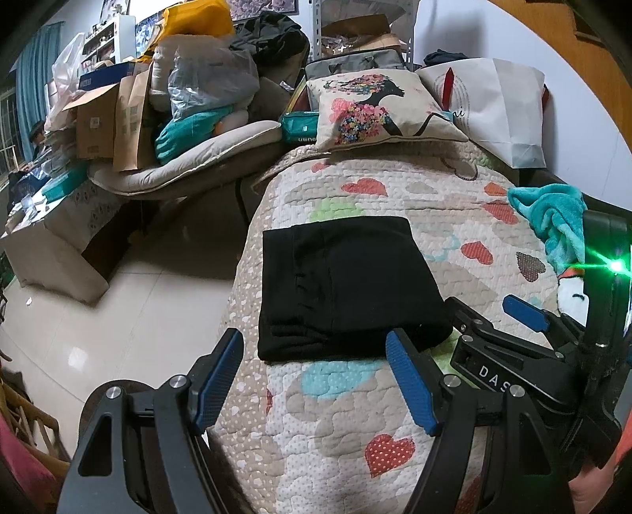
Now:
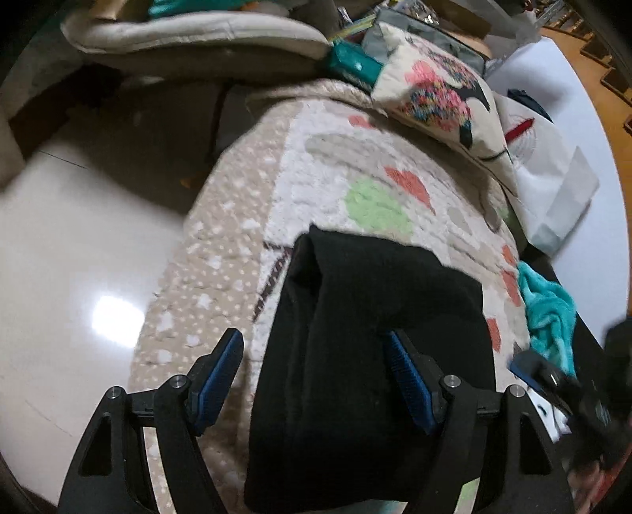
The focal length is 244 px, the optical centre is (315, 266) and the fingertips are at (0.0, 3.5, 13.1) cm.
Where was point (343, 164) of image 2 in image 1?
[309, 199]
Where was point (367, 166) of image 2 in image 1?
[325, 193]
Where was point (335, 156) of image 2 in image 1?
[304, 198]
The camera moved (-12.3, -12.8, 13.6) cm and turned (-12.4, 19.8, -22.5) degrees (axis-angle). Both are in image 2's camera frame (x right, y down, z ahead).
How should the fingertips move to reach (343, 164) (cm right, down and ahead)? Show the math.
Match in image 1: (309, 199)
Lens distortion: small
Without the rotation = (309, 199) rotated by (12.4, -19.8, 22.5) degrees = (260, 118)
Parallax in x = 260 - 343 = -83 px
Pixels from centre = 260 - 315 = -55 px
Depth = (focal length × move right - pixels from centre × move ahead) / parallax = (244 × (-12.3) - (-55) × 13.6) / (-83) = (-3001.2 - (-748)) / (-83) = -2253.2 / (-83) = 27.1 cm
Right of the camera ≈ 3.2 cm
Down from the camera ≈ -12.2 cm
Offset = (right, down, depth) - fingertips = (3.2, -12.2, 27.1) - (0.0, 3.5, 13.1) = (3.2, -15.7, 14.0) cm
Between the fingers? no
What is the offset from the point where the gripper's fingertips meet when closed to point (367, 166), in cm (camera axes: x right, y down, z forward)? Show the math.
Match in image 1: (325, 193)
Lens distortion: small
Without the rotation = (325, 193) rotated by (12.4, -19.8, 22.5) degrees = (280, 122)
Parallax in x = 280 - 367 = -87 px
Pixels from centre = 280 - 315 = -35 px
Depth = (focal length × move right - pixels from centre × move ahead) / parallax = (244 × (-12.3) - (-35) × 13.6) / (-87) = (-3001.2 - (-476)) / (-87) = -2525.2 / (-87) = 29.0 cm
Right of the camera ≈ 6.6 cm
Down from the camera ≈ -12.8 cm
Offset = (right, down, depth) - fingertips = (6.6, -12.8, 29.0) - (0.0, 3.5, 13.1) = (6.6, -16.3, 15.9) cm
Between the fingers? no
